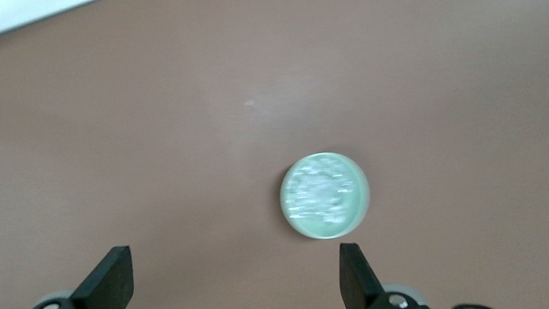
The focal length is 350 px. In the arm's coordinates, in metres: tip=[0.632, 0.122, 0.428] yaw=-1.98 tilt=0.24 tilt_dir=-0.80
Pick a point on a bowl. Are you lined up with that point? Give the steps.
Bowl: at (323, 194)
Spot straight below the gripper: (227, 187)
Gap right in the picture ≈ 0.157 m
Gap up in the picture ≈ -0.016 m
Picture right, in the arm's axes = (cos(yaw), sin(yaw)) = (cos(-1.98), sin(-1.98)) = (-0.398, -0.917)
Picture up, in the arm's axes = (-sin(yaw), cos(yaw)) = (0.917, -0.398)
Move = gap right · picture right + gap up · picture up = 0.157 · (-0.398, -0.917) + (-0.016) · (0.917, -0.398) = (-0.077, -0.138) m
New position = tip + move = (0.632, 0.122) + (-0.077, -0.138) = (0.555, -0.016) m
Distance to move = √((-0.077)² + (-0.138)²) = 0.158 m
Lined up (within 0.02 m)? 0.158 ≥ 0.02, so no
